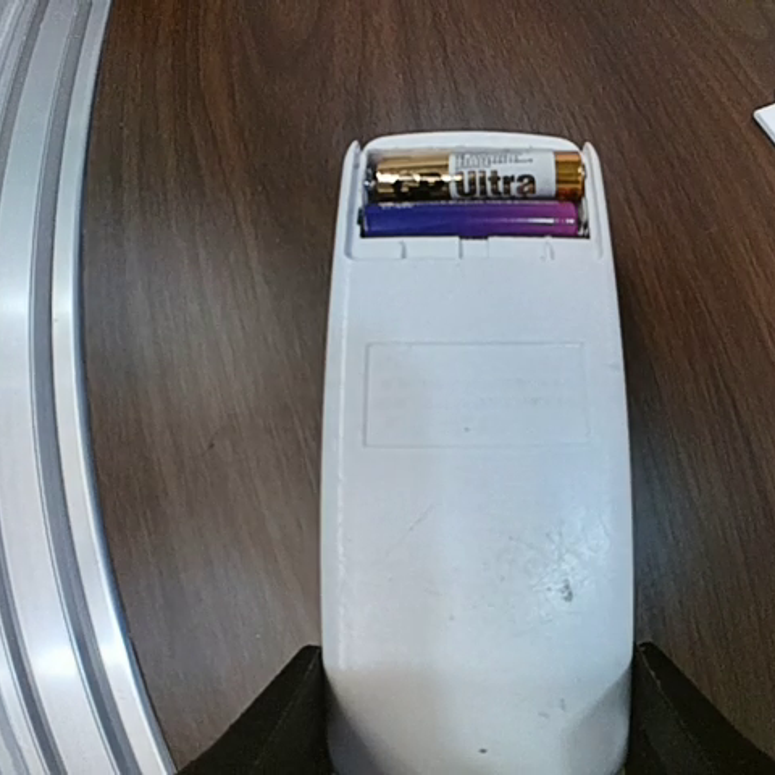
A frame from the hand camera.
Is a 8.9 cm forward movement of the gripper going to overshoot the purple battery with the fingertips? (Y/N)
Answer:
Y
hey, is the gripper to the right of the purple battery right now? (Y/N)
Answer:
Y
